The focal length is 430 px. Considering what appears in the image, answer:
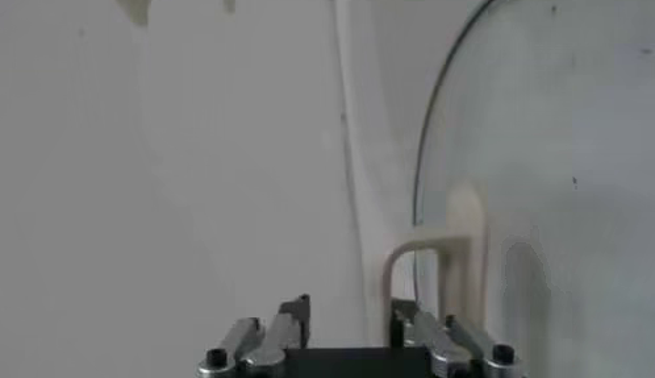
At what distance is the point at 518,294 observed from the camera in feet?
0.682

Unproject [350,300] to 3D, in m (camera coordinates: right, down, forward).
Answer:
(0.031, 0.149, 0.572)

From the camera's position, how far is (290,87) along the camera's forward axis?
56.7cm

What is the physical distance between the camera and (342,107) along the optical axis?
1.884 feet

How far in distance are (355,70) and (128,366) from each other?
44.9 cm

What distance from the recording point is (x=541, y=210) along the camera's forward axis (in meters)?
0.188

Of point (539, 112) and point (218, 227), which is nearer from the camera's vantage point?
point (539, 112)

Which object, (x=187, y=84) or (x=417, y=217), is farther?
(x=187, y=84)

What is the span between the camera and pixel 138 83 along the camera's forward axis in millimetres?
537

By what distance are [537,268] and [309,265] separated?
0.395 meters

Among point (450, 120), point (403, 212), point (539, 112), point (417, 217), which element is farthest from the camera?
point (403, 212)

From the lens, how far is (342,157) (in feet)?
1.887

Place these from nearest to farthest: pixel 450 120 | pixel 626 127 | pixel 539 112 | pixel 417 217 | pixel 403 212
pixel 626 127
pixel 539 112
pixel 450 120
pixel 417 217
pixel 403 212

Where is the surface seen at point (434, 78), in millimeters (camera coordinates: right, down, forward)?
(69, -71, 283)

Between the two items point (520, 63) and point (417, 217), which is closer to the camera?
point (520, 63)

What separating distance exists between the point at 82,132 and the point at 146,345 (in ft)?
0.896

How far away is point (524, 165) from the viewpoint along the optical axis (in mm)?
197

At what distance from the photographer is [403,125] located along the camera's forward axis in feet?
1.170

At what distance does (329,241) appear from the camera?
56.9 cm

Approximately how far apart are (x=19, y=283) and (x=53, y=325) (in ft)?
0.210

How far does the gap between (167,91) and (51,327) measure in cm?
31.8

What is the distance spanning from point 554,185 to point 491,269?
9.1 cm

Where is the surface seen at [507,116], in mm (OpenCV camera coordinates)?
(85, -34, 207)
